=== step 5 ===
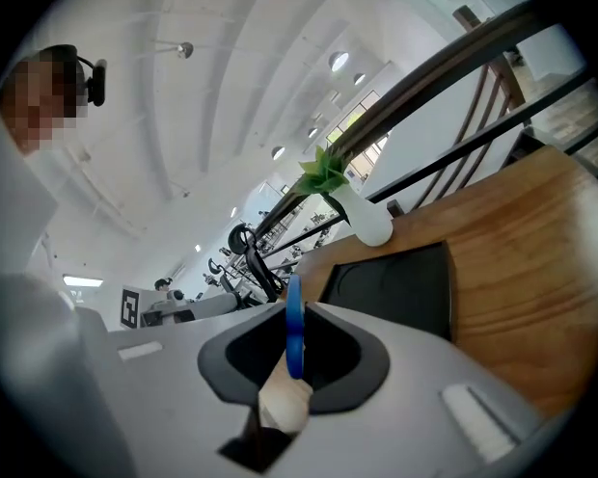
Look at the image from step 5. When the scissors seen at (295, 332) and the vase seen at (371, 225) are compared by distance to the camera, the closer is the scissors.
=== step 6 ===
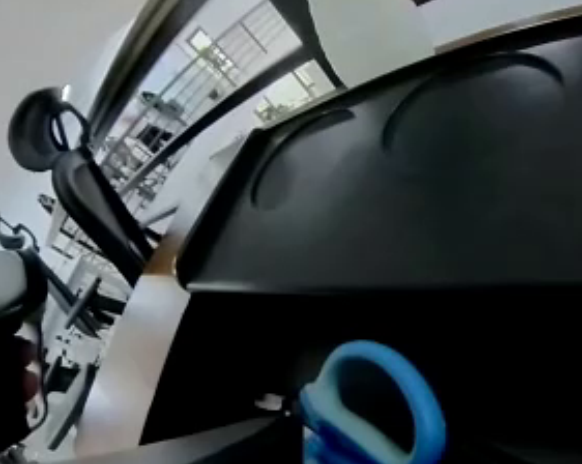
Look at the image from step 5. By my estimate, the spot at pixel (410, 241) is 30.6 centimeters from the camera.
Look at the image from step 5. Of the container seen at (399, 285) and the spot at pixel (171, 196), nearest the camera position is the container seen at (399, 285).
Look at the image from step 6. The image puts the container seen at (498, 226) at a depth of 8.4 centimeters.
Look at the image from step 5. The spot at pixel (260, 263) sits 86.6 centimeters from the camera.
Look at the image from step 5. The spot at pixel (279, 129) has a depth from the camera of 466.2 centimeters.
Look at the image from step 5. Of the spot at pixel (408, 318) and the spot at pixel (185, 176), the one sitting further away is the spot at pixel (185, 176).
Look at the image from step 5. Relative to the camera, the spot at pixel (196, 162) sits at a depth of 322.2 centimeters.
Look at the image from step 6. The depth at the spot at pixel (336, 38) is 27.1 centimeters.
